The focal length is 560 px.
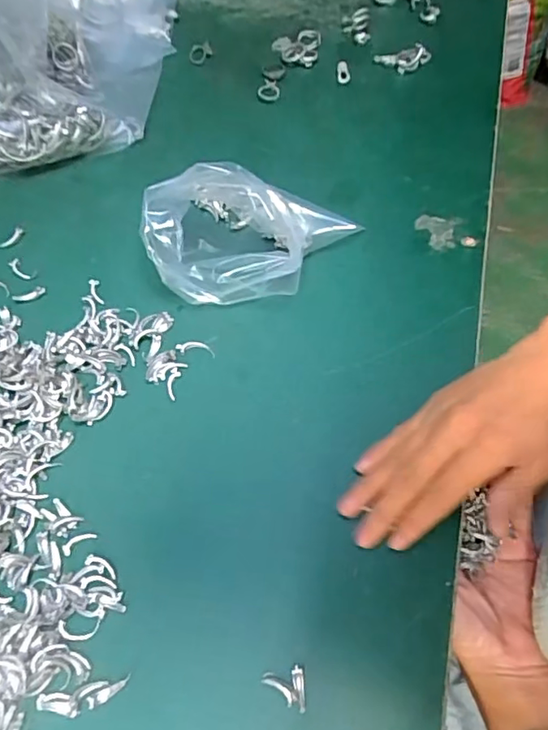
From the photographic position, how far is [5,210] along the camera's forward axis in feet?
1.421

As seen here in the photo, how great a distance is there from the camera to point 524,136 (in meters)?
1.499

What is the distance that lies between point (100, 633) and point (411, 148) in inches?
16.21

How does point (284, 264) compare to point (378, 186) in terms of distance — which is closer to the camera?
point (284, 264)

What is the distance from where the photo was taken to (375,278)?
1.312 feet

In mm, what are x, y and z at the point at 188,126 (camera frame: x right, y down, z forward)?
(-73, -206, 479)

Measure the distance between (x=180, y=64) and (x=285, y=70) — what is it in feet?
0.326

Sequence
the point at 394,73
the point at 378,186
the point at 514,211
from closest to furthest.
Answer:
1. the point at 378,186
2. the point at 394,73
3. the point at 514,211

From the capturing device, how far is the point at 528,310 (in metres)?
1.171

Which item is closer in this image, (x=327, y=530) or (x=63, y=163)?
(x=327, y=530)

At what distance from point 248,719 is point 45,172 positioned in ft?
1.370

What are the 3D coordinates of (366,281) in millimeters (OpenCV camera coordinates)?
(67, -60, 399)

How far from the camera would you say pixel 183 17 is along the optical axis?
53.8 centimetres

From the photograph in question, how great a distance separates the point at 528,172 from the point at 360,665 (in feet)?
4.711

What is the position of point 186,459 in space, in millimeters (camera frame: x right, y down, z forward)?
(-54, 58, 341)

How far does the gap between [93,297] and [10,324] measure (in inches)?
2.29

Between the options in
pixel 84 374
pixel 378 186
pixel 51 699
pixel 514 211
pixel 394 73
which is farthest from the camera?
pixel 514 211

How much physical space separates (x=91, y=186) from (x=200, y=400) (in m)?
0.214

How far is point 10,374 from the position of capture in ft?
1.193

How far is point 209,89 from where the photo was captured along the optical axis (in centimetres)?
49.6

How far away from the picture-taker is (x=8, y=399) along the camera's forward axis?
356mm

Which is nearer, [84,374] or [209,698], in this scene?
[209,698]

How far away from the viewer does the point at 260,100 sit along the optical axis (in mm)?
487
